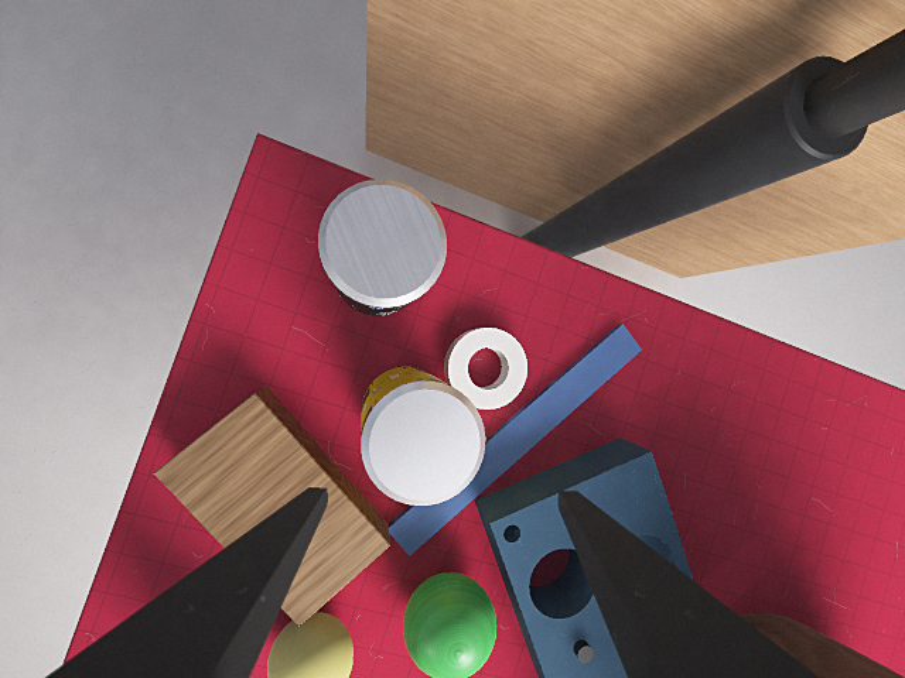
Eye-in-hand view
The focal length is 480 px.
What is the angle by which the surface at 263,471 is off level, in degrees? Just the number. 0
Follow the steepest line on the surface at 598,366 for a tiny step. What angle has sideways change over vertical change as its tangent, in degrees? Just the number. 90
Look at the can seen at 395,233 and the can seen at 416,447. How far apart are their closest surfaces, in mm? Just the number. 40
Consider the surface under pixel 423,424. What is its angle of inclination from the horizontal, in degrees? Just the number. 0
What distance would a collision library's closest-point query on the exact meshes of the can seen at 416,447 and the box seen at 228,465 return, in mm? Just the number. 33
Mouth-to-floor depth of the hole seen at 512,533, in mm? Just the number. 11
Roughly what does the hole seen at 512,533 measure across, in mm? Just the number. 13
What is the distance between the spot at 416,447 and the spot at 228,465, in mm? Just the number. 142
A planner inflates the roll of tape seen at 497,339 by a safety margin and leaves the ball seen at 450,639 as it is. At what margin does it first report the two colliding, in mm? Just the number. 121
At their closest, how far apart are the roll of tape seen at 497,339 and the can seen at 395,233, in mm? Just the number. 46
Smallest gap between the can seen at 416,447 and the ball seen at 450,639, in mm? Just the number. 86
